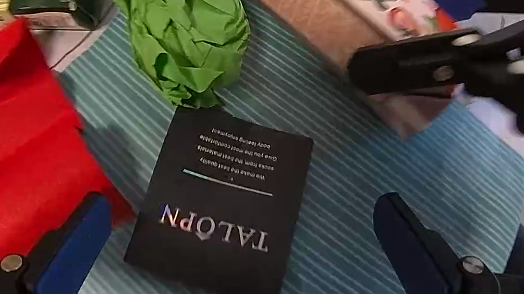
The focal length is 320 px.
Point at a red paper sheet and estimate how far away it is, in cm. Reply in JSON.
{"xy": [24, 168], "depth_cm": 10.8}
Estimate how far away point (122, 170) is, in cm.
12.9
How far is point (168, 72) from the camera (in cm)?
11.4
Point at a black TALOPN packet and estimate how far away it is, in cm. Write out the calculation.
Pixel: (218, 215)
Endpoints: (150, 181), (295, 223)
Size in pixels = sqrt((295 - 150)^2 + (223 - 181)^2) = 151 px
Physical size ≈ 5.9 cm
Depth = focal length * physical size / size in pixels = 320 * 5.9 / 151 = 12.5 cm
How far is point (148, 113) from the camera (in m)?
0.141
